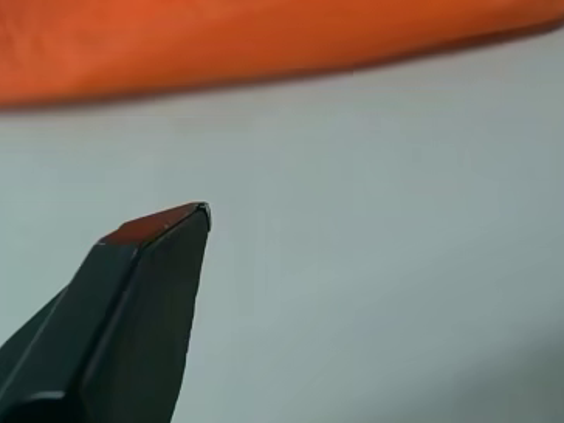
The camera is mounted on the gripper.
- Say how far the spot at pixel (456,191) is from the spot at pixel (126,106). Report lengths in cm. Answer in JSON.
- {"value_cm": 12.4}
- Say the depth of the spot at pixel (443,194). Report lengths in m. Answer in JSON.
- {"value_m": 0.170}
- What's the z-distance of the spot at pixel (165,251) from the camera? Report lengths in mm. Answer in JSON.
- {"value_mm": 81}
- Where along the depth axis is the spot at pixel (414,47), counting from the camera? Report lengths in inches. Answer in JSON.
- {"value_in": 7.6}
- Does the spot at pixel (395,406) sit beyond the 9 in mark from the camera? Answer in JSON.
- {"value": false}
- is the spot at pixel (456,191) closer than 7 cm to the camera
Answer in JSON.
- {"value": false}
